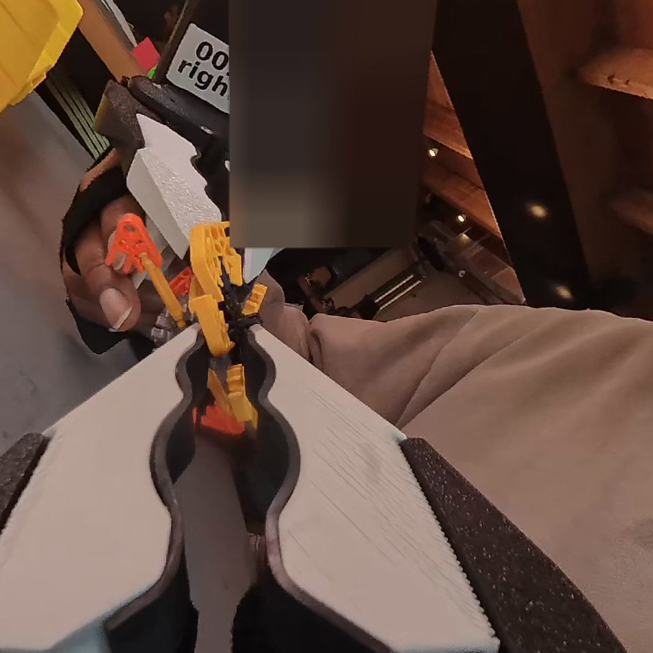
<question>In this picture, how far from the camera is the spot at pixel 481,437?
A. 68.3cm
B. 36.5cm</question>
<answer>B</answer>
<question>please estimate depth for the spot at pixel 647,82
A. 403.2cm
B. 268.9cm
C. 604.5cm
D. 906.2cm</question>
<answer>A</answer>
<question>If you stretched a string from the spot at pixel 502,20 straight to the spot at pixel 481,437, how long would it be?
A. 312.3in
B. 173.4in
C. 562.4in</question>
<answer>B</answer>
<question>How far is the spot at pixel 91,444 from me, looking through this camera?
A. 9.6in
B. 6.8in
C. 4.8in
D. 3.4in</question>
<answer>D</answer>
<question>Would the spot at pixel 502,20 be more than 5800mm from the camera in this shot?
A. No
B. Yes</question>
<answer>A</answer>
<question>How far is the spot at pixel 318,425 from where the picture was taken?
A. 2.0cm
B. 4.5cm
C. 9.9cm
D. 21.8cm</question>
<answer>C</answer>
